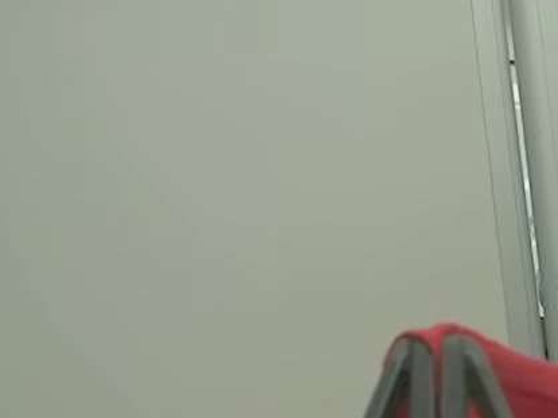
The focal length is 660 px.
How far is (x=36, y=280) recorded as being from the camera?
417 mm

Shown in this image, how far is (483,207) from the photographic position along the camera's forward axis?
1.526 feet

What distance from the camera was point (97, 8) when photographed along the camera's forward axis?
0.465 m

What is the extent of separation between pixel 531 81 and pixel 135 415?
0.346 m

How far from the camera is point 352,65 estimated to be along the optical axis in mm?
480

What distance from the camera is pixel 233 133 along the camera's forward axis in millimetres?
455

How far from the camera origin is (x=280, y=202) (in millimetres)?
447

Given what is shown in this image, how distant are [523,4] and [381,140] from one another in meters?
0.148

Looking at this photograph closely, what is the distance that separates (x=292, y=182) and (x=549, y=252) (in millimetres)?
184

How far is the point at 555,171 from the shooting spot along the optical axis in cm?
45.1

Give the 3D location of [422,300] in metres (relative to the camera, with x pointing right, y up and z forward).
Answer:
(0.096, -0.061, 0.442)

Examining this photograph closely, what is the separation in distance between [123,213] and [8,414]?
130 mm

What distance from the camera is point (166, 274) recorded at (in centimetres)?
42.7

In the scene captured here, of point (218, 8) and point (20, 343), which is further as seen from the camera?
point (218, 8)

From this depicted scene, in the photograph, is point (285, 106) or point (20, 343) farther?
point (285, 106)

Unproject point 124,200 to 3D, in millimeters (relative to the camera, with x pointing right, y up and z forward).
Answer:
(-90, 3, 436)

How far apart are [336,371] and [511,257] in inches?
5.73

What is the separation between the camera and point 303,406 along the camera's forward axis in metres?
0.415

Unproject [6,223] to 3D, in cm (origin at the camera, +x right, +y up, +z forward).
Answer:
(-15.1, -1.1, 42.4)

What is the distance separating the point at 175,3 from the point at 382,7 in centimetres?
14.0
